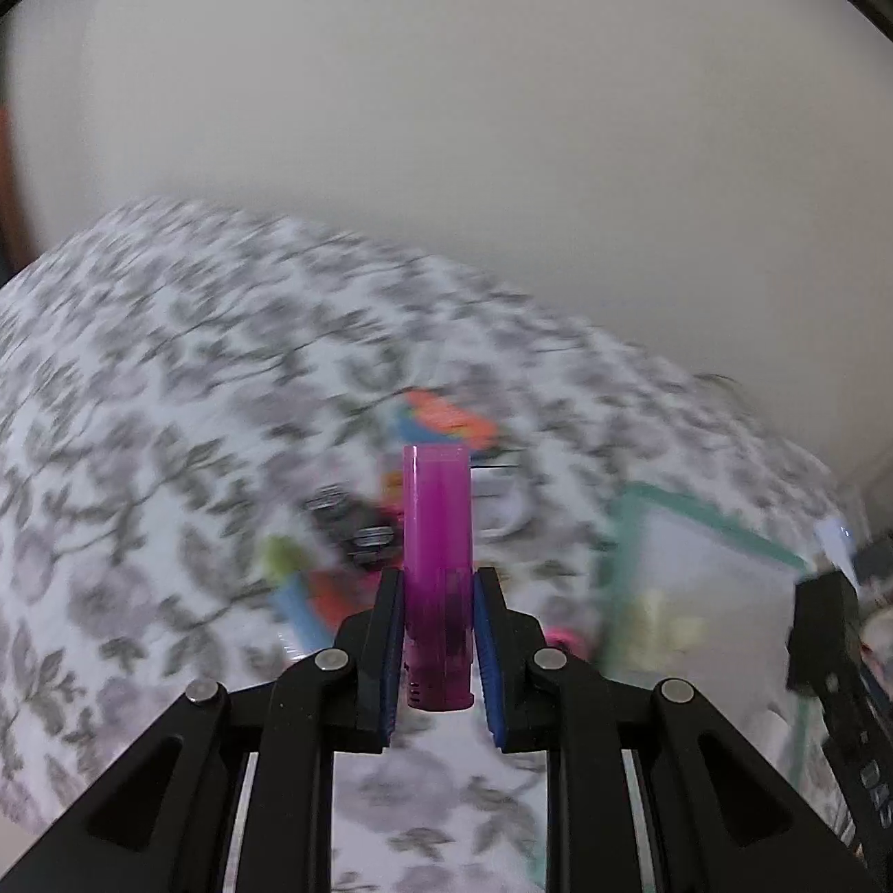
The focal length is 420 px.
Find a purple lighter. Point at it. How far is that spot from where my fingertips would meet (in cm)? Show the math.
Where the fingertips would meet: pixel (432, 580), depth: about 13.1 cm
Purple lighter: pixel (437, 569), depth: about 11.6 cm
Ahead = object depth - fingertip depth = 11.6 - 13.1 = -1.5 cm
Right of the fingertips: about 0.1 cm
Down from the fingertips: about -0.7 cm
Straight-line distance = sqrt(ahead^2 + right^2 + down^2) = sqrt((-1.5)^2 + 0.1^2 + (-0.7)^2) = 1.7 cm
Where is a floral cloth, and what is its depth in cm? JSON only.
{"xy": [97, 457], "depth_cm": 25.1}
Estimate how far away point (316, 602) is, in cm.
20.8
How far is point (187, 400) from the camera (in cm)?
29.5
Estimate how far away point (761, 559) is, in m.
0.307
